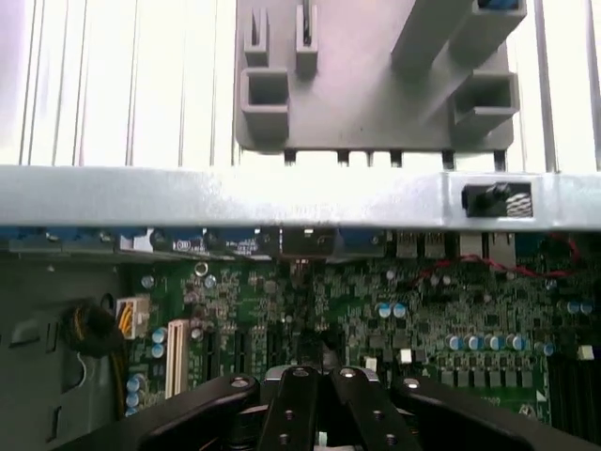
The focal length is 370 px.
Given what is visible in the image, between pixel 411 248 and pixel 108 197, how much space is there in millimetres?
184

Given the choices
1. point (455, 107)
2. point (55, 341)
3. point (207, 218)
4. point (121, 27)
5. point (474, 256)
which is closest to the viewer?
point (207, 218)

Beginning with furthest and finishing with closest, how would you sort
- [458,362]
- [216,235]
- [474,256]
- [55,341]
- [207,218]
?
[458,362], [474,256], [55,341], [216,235], [207,218]

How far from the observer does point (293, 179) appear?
101 millimetres

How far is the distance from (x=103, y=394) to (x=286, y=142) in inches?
8.11

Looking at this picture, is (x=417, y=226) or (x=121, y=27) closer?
(x=417, y=226)

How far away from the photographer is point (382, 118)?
279 mm

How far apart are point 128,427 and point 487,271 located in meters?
0.239

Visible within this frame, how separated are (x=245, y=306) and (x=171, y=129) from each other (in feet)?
0.481

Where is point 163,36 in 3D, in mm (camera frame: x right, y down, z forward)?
(-108, -154, 291)

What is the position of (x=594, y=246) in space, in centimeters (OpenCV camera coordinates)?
(18.3, 1.0, 22.6)

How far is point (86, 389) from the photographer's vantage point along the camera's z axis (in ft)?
0.681

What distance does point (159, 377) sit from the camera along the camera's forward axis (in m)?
0.238

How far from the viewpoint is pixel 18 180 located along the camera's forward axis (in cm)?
9.9

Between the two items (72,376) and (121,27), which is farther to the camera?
(121,27)

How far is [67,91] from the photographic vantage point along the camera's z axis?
0.284 metres

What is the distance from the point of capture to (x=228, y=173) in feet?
0.331

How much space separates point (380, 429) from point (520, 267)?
0.218 m

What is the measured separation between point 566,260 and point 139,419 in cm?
27.8

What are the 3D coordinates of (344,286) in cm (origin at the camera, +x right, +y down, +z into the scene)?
(3.0, 3.8, 24.8)

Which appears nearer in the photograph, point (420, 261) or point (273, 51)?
point (420, 261)

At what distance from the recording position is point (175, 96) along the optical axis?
28.5 centimetres

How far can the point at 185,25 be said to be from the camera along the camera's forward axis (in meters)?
0.293
